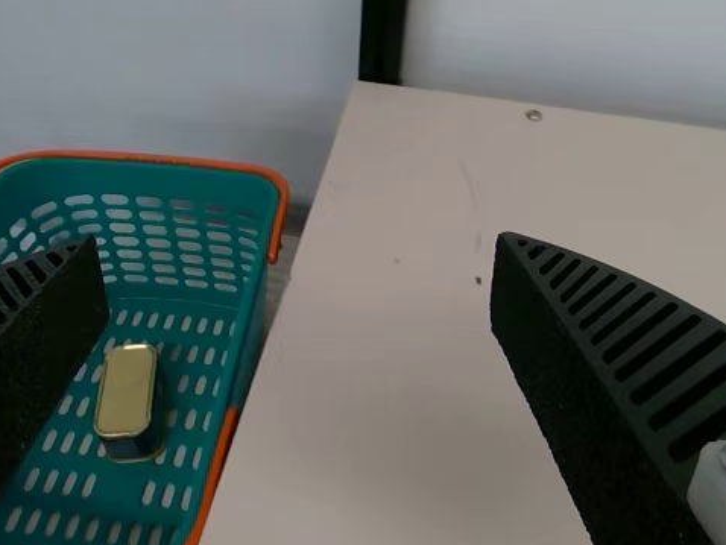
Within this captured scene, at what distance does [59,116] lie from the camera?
2.303ft

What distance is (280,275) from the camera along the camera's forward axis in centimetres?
44.8

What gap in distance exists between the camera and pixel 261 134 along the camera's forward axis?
68.1 centimetres

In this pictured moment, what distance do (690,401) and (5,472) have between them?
0.342ft

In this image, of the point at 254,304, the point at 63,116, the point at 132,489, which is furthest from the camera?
the point at 63,116

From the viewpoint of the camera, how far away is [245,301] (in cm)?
41.7

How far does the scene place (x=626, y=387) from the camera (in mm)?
84

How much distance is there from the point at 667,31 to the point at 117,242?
1.848ft

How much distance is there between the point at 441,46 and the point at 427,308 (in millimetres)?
296

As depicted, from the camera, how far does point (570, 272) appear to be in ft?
0.36

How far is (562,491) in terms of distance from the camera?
1.065ft

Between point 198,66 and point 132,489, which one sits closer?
point 132,489

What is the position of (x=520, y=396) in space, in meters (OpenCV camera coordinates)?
(0.092, 0.073, 0.358)

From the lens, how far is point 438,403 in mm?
353

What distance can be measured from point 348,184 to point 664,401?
1.305 ft

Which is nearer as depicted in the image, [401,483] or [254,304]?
[401,483]

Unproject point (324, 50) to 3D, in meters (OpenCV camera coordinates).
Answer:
(-0.039, -0.224, 0.586)

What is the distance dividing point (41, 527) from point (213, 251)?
0.950 ft

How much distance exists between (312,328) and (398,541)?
0.13 meters

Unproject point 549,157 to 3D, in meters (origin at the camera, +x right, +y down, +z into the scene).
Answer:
(0.155, -0.097, 0.498)

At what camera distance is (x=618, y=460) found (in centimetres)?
8.3

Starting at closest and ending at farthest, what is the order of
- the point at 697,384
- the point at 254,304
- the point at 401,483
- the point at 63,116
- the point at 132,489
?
the point at 697,384
the point at 401,483
the point at 254,304
the point at 132,489
the point at 63,116
